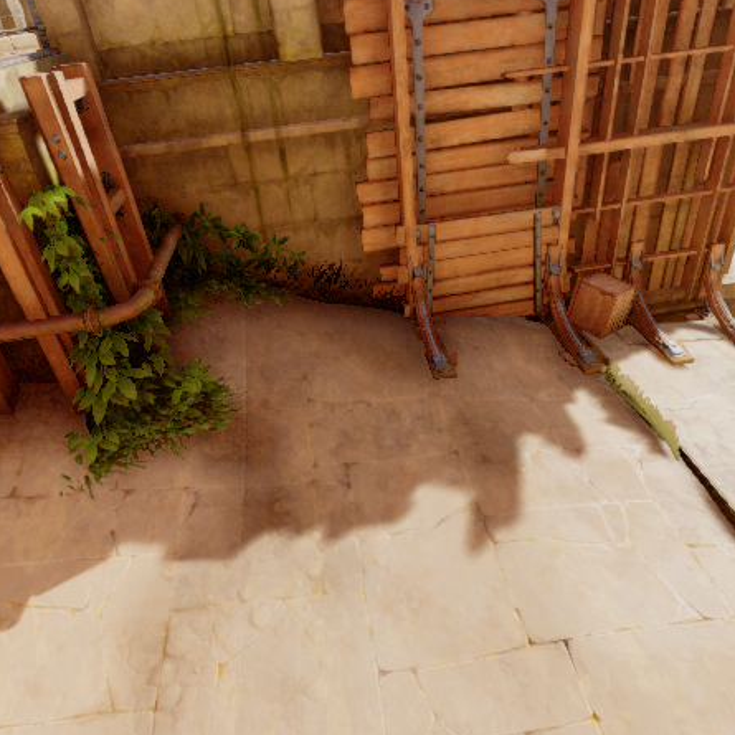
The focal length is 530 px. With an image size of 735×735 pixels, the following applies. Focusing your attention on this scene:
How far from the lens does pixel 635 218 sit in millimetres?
7147

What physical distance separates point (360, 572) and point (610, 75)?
5.96m

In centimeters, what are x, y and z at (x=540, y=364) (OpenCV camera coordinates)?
(217, -7, 664)

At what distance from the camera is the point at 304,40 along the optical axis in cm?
539

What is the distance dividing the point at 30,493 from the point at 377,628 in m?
3.13

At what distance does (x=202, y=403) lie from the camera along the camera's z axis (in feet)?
17.8

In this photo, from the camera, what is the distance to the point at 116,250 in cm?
472

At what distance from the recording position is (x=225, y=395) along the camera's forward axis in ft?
18.1

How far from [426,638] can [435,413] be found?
225cm

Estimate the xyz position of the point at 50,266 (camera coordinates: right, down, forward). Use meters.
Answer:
(-2.58, -0.84, 4.23)

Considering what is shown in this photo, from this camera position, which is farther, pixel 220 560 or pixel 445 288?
pixel 445 288

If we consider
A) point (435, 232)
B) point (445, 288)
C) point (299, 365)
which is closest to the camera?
point (299, 365)

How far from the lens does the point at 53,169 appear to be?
4430 mm

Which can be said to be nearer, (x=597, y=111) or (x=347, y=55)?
(x=347, y=55)

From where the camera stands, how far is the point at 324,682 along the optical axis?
12.4 feet

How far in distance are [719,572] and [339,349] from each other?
4169 millimetres

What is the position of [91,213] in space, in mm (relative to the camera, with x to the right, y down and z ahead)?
(-2366, -1332, 4416)

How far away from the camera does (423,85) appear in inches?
223

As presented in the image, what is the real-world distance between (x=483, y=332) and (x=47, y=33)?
5899 mm

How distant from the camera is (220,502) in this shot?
478cm

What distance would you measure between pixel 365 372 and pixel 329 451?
121 centimetres

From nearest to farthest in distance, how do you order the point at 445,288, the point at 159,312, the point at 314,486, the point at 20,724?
the point at 20,724 < the point at 314,486 < the point at 159,312 < the point at 445,288
